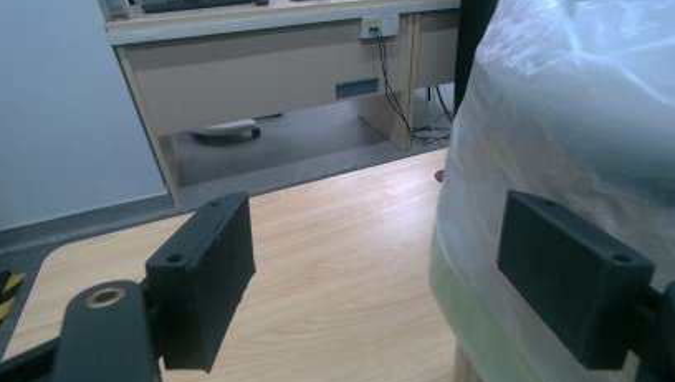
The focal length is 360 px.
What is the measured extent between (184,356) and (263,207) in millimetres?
436

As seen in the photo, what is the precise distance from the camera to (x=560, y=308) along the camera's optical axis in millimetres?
75

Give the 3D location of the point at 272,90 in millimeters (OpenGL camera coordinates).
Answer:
(-269, 416, -1475)

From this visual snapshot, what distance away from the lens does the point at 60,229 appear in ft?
4.617

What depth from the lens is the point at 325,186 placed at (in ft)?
1.764

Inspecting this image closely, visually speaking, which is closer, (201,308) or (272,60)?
(201,308)

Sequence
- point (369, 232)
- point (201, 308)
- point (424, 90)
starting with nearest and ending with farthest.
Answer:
1. point (201, 308)
2. point (369, 232)
3. point (424, 90)

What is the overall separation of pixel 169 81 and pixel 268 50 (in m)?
0.388

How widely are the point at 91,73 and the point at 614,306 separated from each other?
149.0 centimetres

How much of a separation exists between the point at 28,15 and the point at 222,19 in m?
0.561

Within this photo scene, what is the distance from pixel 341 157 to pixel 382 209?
4.455 ft

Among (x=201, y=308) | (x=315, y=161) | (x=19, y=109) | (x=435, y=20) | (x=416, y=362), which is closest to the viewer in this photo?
(x=201, y=308)

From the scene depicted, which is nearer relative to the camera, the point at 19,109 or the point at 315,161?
the point at 19,109

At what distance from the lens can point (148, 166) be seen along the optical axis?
142.2cm

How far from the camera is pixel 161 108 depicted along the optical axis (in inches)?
53.43

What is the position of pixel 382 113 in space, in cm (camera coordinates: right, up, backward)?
(24.6, 41.9, -193.4)

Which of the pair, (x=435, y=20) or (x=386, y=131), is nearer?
(x=435, y=20)

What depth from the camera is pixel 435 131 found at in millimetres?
1948

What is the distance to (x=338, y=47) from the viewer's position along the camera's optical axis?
1.477 meters

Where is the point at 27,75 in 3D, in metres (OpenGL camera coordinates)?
(-0.991, 0.371, -1.134)

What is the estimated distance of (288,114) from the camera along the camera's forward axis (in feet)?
7.535

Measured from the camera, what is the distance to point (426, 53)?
164.1 centimetres

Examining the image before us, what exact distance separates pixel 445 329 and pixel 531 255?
0.895 ft
